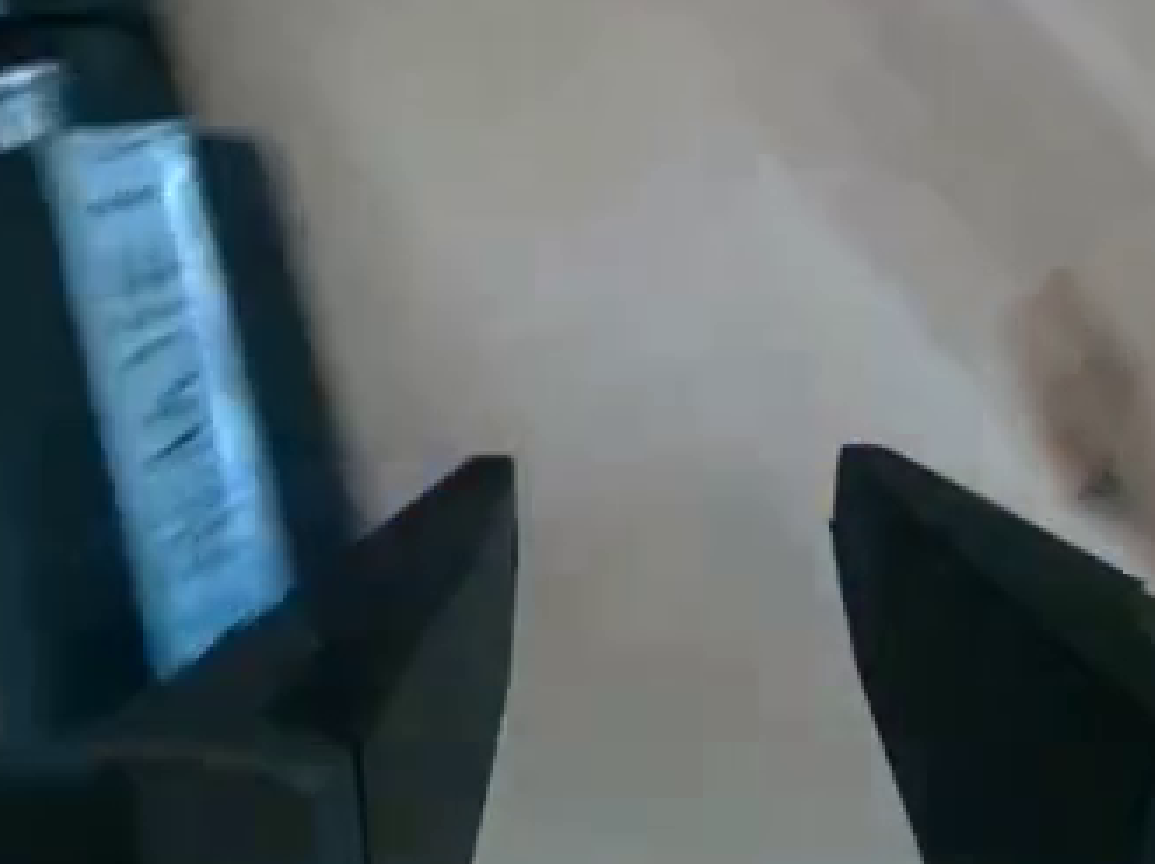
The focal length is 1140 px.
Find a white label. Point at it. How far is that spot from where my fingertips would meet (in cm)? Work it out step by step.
Where the fingertips would meet: at (699, 505), depth ≈ 10.9 cm
White label: at (183, 442), depth ≈ 11.8 cm
Forward = object depth − fingertip depth = 11.8 − 10.9 = 0.9 cm
Right of the fingertips ≈ -5.3 cm
Down from the fingertips ≈ -0.5 cm
Total distance = √(forward² + right² + down²) = √(0.9² + (-5.3)² + (-0.5)²) = 5.4 cm
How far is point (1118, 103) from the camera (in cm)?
14.3
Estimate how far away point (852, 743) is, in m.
0.129
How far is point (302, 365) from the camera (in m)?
0.126
